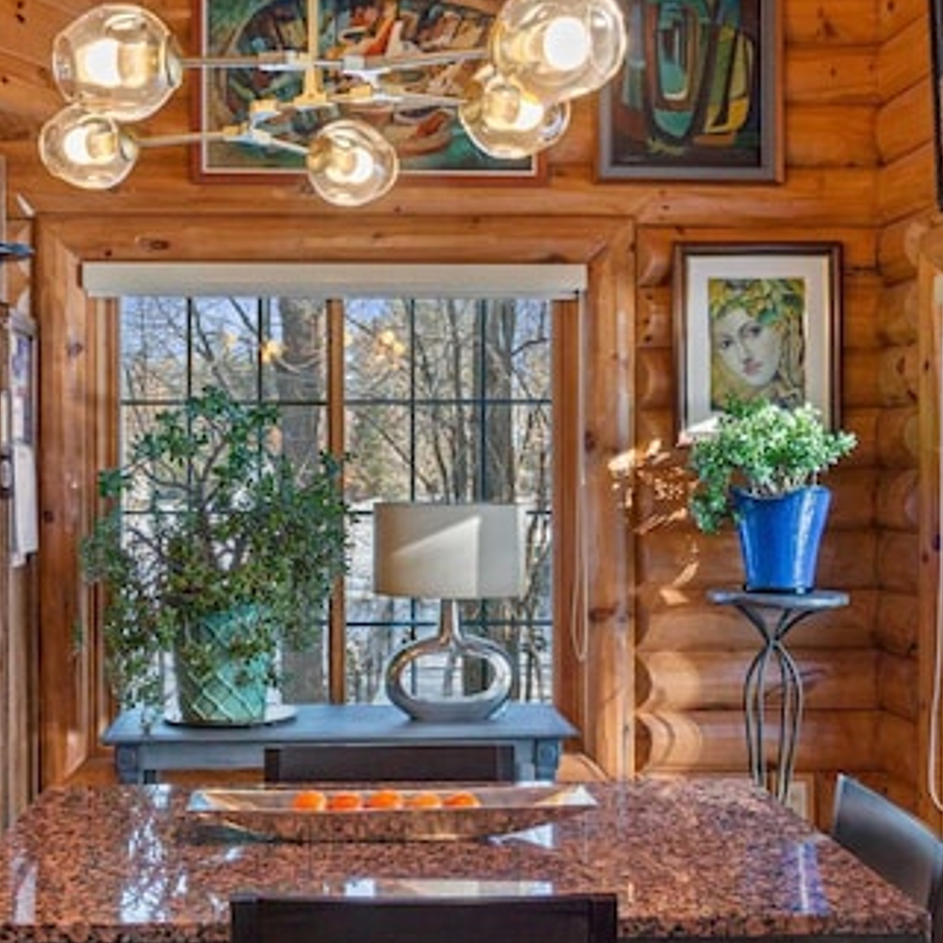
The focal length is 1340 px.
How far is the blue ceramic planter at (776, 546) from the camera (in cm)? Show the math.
Edge pixels: (798, 487), (798, 594)
Physical span ≈ 27.7 cm
Span in pixels = 594 − 487 = 107 px
Depth = focal length × physical span / span in pixels = 1340 × 27.7 / 107 = 346.9 cm
